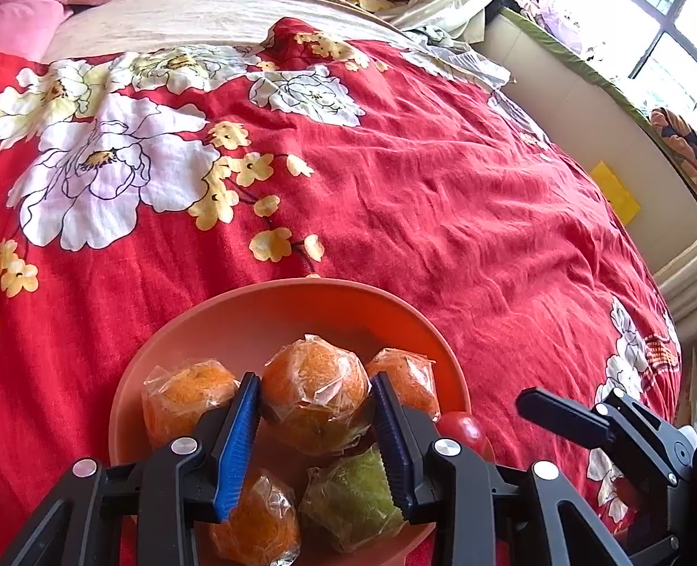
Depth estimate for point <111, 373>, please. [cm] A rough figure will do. 11 centimetres
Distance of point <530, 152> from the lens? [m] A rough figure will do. 0.38 metres
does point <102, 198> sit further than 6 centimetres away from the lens Yes
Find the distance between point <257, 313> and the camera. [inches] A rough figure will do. 5 inches
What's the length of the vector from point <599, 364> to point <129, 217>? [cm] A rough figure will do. 32 centimetres
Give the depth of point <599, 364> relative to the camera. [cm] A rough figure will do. 20 centimetres
